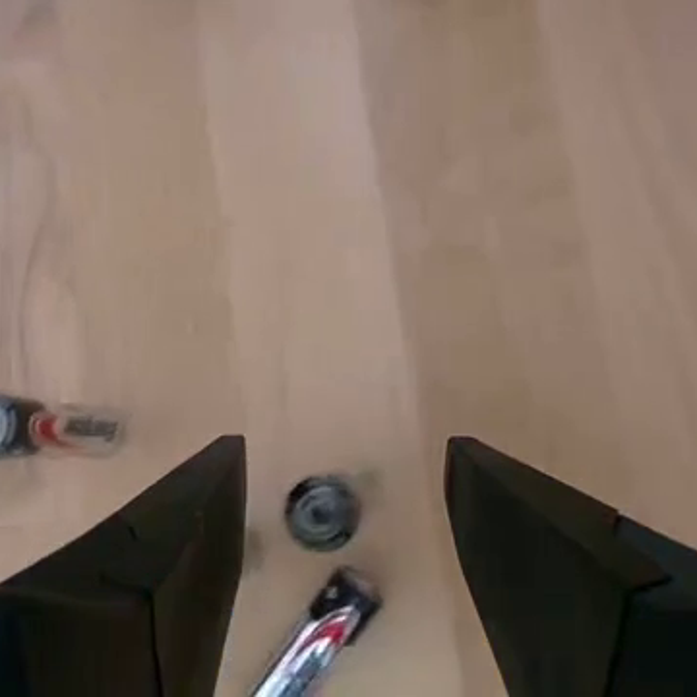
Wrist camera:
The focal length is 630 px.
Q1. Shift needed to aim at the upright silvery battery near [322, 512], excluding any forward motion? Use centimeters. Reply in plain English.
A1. Slide 0.6 cm left and 1.2 cm down.

